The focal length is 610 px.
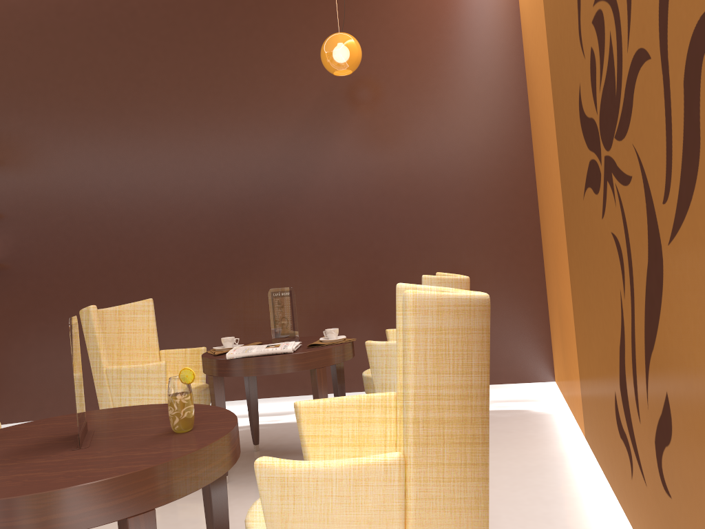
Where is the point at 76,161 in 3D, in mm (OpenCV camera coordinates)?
(-2285, -853, 5060)

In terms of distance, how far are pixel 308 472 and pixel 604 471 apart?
6.06 ft

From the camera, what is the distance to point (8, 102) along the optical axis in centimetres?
501

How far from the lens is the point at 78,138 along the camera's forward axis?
506cm

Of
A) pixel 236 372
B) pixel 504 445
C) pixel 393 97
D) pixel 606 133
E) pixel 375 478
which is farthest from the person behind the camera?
pixel 393 97

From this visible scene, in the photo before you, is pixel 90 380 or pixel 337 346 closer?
pixel 337 346

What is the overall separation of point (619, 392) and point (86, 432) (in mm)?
1708

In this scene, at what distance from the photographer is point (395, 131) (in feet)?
16.0

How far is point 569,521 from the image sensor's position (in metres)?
2.43

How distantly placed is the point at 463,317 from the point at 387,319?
3.58 m

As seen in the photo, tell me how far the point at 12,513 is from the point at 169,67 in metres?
4.51

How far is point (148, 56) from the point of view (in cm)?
510

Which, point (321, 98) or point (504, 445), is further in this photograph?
point (321, 98)

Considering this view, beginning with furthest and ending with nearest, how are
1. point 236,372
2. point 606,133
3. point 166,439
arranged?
point 236,372
point 606,133
point 166,439

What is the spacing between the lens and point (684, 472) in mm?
1403

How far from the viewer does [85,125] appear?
5068 millimetres

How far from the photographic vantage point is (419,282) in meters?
4.84

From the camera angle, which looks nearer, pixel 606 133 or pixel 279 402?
pixel 606 133

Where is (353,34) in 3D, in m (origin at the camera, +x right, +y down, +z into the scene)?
(0.01, -1.86, 4.93)

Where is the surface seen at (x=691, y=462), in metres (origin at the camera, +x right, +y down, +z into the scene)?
(0.75, 0.44, 1.34)

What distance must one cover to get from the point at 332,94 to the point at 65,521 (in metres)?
4.20

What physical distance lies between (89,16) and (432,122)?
299 cm

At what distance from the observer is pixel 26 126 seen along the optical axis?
198 inches
